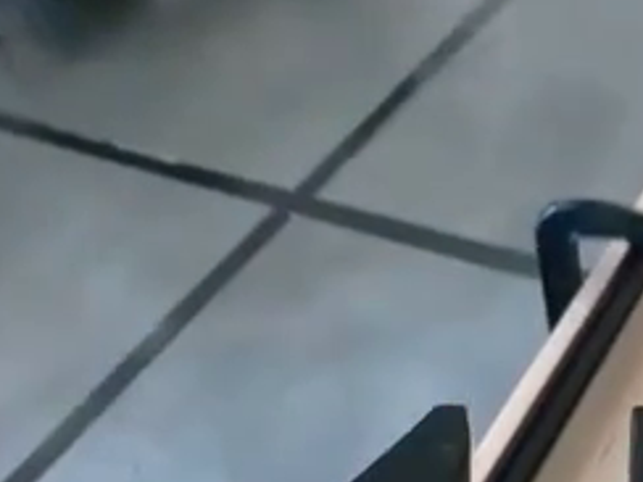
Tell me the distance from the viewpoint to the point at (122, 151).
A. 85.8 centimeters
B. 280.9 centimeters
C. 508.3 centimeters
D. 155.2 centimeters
B

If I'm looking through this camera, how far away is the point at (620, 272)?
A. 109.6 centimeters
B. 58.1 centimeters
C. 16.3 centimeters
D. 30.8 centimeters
B

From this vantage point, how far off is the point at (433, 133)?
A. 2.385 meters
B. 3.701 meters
A

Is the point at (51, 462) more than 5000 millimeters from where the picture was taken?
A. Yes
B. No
B

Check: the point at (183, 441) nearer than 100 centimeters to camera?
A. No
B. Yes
A

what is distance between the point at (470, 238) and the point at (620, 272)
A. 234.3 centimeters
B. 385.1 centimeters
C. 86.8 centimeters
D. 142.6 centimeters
D

